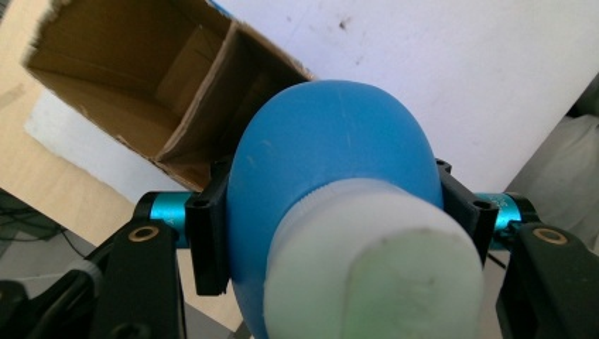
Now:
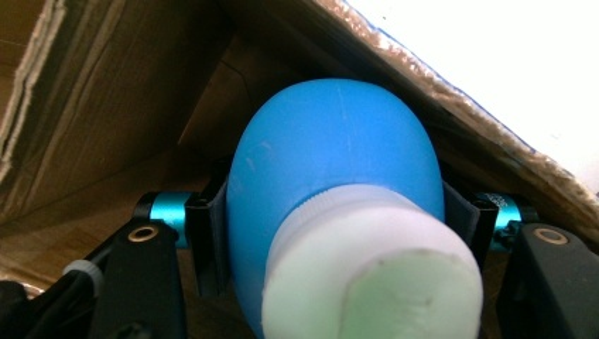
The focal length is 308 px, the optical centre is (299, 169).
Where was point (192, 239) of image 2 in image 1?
on the gripper
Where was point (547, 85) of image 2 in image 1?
[467, 108]
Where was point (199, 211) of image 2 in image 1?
on the gripper
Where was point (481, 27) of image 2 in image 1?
[420, 70]
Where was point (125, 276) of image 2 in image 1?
on the gripper
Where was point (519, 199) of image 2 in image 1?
on the gripper
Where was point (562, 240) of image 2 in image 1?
on the gripper
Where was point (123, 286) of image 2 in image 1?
on the gripper
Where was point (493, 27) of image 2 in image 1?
[428, 70]
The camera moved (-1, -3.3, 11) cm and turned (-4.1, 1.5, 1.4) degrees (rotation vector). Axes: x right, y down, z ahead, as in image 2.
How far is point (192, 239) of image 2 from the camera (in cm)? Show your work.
In image 1: it moves with the camera, so can't triangulate
Depth: about 8.2 cm
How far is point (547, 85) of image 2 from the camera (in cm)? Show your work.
In image 1: (467, 108)
Lens distortion: small
Corrected for the turn = (467, 108) rotated by (4.1, -1.5, -1.4) degrees = (458, 82)
Parallax in x = 458 - 547 = -89 px
Pixels from centre = 458 - 299 = 159 px
Depth = (focal length * move right - pixels from centre * move ahead) / parallax = (308 * (-1) - 159 * 11) / (-89) = (-308 - 1749) / (-89) = -2057 / (-89) = 23.1 cm
